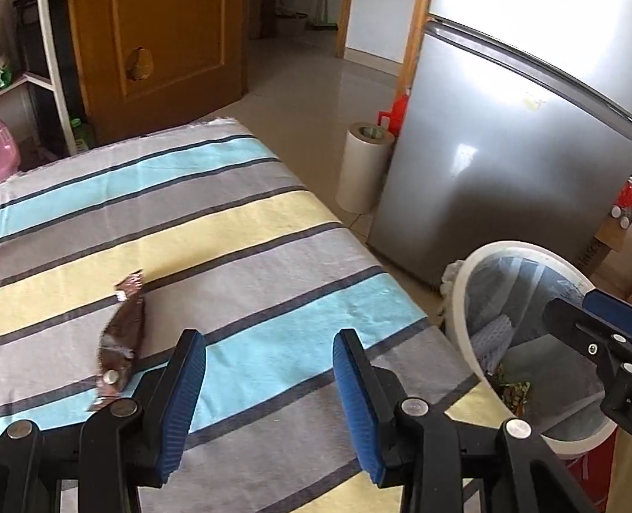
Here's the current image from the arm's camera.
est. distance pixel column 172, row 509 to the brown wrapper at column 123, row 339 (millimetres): 97
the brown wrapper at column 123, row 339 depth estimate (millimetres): 176
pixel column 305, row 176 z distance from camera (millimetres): 1203
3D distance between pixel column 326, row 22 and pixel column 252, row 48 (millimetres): 1325
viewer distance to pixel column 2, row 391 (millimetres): 142
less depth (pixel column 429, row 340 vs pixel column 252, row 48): pixel column 429, row 340
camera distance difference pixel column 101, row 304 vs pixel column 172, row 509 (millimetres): 69
